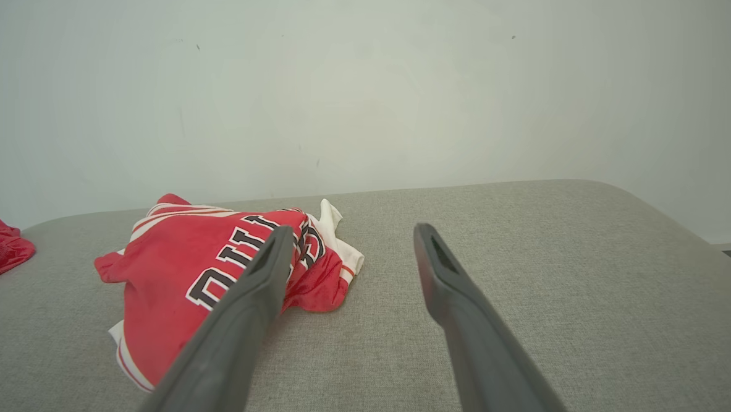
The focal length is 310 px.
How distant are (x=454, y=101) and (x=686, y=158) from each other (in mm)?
504

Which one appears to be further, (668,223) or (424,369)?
(668,223)

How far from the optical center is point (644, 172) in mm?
626

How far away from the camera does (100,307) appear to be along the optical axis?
0.293 meters

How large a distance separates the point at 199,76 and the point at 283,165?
0.233 m

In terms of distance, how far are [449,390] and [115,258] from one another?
0.292 m

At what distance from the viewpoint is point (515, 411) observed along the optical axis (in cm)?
5.2

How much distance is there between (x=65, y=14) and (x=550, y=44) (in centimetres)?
91.4

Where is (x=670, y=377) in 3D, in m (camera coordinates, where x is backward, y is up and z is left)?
(-0.188, -0.117, -0.210)

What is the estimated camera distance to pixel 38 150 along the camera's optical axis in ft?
2.277

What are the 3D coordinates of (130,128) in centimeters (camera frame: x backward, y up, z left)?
(-66.1, 17.0, 51.6)

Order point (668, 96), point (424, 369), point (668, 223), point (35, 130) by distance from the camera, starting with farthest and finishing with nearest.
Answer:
1. point (35, 130)
2. point (668, 96)
3. point (668, 223)
4. point (424, 369)

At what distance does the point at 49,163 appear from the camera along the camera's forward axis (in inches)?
27.83

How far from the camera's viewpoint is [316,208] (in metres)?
0.453

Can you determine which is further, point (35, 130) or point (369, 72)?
point (35, 130)

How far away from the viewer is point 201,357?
60mm

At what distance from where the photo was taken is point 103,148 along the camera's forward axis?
68.5 centimetres
